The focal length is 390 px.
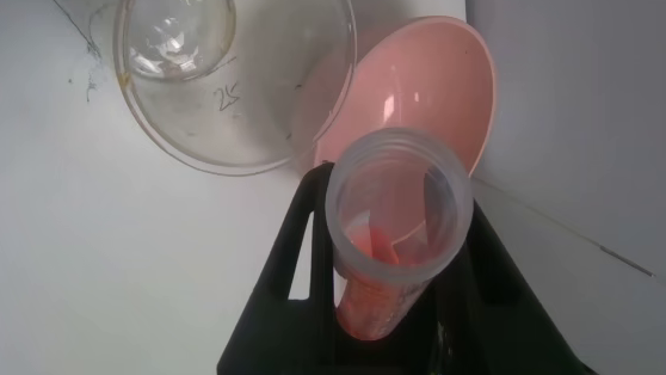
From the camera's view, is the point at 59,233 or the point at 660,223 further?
the point at 660,223

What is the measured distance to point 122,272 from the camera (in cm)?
24.8

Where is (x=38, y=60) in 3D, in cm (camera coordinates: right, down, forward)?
(-13.1, -5.7, 17.7)

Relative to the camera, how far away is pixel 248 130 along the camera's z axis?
0.25 meters

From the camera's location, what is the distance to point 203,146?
24.0 centimetres

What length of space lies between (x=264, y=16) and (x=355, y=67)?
0.241 ft

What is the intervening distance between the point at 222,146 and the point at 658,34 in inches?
10.45

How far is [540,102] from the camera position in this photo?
313mm

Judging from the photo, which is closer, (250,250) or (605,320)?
(250,250)

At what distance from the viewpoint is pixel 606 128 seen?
0.911ft

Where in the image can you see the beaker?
(233, 74)

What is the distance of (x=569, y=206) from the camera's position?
357 mm

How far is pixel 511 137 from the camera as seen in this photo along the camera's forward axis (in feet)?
1.20

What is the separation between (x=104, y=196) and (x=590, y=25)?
31.4cm

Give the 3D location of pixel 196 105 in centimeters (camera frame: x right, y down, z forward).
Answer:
(-7.8, -4.7, 22.6)

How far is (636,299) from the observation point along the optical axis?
0.35 metres

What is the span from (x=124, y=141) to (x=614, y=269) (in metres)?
0.42

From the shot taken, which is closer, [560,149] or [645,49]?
[645,49]
